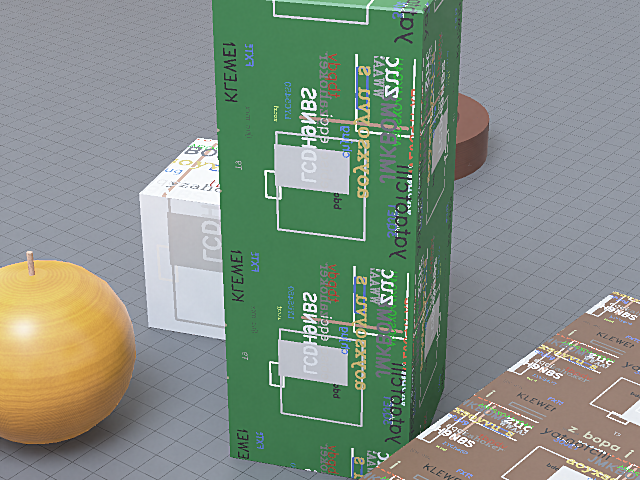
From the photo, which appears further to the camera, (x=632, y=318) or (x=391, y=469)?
(x=632, y=318)

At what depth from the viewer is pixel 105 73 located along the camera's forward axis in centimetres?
97.1

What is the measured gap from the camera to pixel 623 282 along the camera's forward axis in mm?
689

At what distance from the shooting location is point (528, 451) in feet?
1.510

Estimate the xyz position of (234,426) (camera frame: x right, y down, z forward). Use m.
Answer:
(-0.035, 0.076, 0.547)

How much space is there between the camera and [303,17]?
1.508 ft

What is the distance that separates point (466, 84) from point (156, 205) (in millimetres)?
389

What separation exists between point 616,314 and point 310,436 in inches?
5.26

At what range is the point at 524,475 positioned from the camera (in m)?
0.448

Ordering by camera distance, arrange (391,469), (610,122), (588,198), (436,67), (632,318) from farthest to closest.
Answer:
(610,122) → (588,198) → (632,318) → (436,67) → (391,469)

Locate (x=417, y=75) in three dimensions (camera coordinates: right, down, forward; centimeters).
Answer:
(3.3, -5.6, 45.7)

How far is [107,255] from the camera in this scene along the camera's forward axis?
717mm

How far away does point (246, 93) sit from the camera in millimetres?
479

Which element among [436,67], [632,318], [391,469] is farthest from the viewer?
[632,318]

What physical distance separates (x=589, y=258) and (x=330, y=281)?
252 mm

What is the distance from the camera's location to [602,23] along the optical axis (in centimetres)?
107.2

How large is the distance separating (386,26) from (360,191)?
0.063 m

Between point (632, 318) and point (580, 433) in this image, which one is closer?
point (580, 433)

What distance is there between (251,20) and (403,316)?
0.124m

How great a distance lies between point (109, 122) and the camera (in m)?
0.886

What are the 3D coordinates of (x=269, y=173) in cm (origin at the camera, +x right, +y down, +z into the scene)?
(-1.9, -2.4, 49.0)

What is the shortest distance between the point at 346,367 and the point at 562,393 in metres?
0.084

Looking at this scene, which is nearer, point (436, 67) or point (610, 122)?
point (436, 67)
